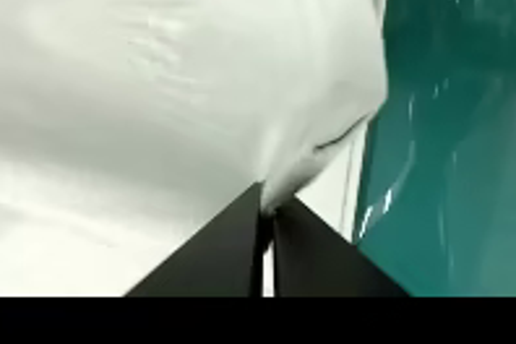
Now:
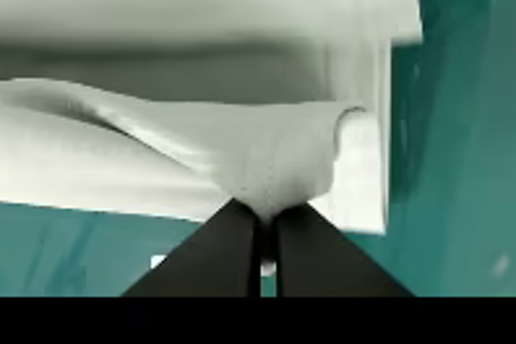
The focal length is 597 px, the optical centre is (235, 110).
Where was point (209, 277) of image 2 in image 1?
on the gripper
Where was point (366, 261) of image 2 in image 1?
on the gripper
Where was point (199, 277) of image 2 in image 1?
on the gripper
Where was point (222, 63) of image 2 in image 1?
out of view
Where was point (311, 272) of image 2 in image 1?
on the gripper
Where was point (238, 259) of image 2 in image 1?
on the gripper
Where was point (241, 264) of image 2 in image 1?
on the gripper
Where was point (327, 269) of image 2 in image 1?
on the gripper
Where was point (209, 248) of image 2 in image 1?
on the gripper
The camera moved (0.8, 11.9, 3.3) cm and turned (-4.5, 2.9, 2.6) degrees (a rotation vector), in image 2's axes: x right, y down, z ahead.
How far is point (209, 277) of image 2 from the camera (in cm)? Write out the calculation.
Match in image 1: it moves with the camera, so can't triangulate
Depth ≈ 11.0 cm
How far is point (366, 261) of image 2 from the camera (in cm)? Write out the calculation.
Match in image 1: it moves with the camera, so can't triangulate
Depth ≈ 11.5 cm
